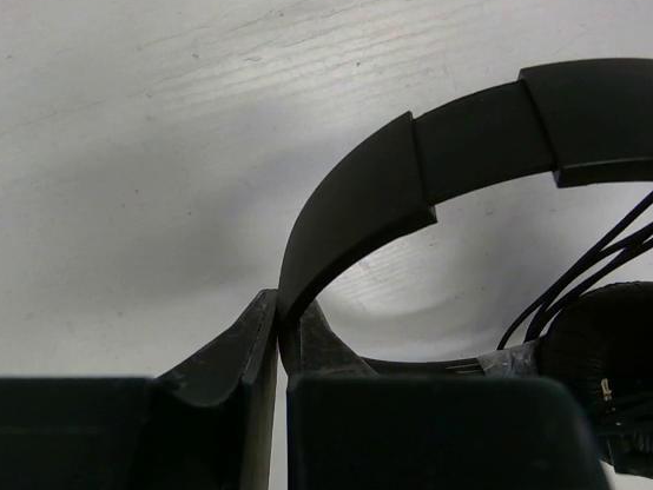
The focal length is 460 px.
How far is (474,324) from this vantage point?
23.6 cm

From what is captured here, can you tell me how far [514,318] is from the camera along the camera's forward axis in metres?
0.238

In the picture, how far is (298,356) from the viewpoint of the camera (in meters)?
0.091

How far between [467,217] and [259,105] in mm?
108

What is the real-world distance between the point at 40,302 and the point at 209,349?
0.153 metres

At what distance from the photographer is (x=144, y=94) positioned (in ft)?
0.614

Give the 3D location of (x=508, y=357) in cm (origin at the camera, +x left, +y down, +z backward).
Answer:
(-7.5, 4.6, -19.3)

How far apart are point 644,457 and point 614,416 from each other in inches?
0.62

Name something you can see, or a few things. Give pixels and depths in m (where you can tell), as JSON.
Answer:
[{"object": "thin headband", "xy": [408, 171], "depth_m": 0.084}, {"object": "cord", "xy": [588, 260]}]

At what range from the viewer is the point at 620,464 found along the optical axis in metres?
0.157

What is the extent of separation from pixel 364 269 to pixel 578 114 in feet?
0.492

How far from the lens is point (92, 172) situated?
0.192 meters

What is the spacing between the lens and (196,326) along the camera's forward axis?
0.217 metres

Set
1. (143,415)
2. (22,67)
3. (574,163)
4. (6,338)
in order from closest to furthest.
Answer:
(143,415), (574,163), (22,67), (6,338)

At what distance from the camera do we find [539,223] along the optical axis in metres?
0.226

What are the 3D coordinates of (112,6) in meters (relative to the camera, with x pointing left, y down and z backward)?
(0.084, -0.094, -0.177)

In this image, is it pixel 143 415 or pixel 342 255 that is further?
pixel 342 255
